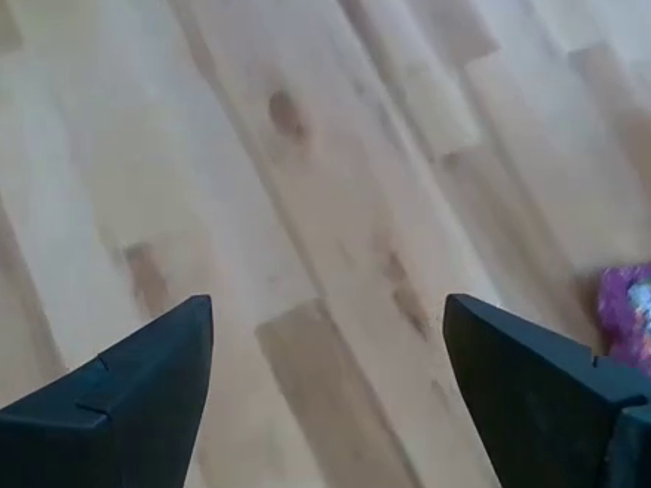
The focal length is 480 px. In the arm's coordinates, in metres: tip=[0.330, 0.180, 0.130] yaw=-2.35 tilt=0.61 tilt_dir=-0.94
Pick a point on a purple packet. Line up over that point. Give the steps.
Purple packet: pixel (650, 312)
Spot straight below the gripper: (282, 335)
Offset right in the picture ≈ 0.208 m
Offset up in the picture ≈ 0.013 m
Picture right, in the arm's axes = (cos(yaw), sin(yaw)) = (cos(-2.35), sin(-2.35)) = (-0.703, -0.711)
Picture up, in the arm's axes = (-sin(yaw), cos(yaw)) = (0.711, -0.703)
Move = offset right × picture right + offset up × picture up = 0.208 × (-0.703, -0.711) + 0.013 × (0.711, -0.703) = (-0.137, -0.157) m
Target = tip + move = (0.330, 0.180) + (-0.137, -0.157) = (0.193, 0.023) m
Distance to move = √((-0.137)² + (-0.157)²) = 0.208 m
Lined up to begin with (within 0.02 m)? 0.208 ≥ 0.02, so no
